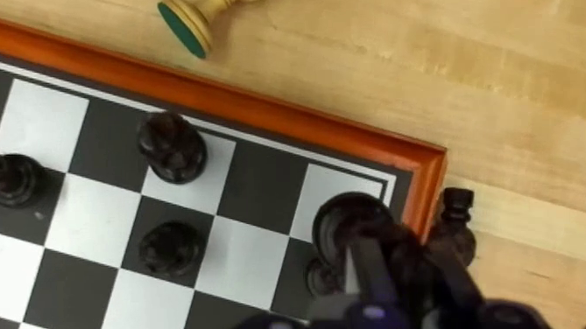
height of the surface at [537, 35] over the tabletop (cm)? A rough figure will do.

It's 0 cm up.

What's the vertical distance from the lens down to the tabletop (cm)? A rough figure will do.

The camera is at 35 cm.

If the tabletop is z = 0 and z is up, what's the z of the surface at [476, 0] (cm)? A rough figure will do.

Its height is 0 cm.

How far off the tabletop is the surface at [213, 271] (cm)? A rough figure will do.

Its height is 2 cm.

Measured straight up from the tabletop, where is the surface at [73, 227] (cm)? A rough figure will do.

It's 2 cm up.

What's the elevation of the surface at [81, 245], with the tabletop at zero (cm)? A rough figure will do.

Its height is 2 cm.

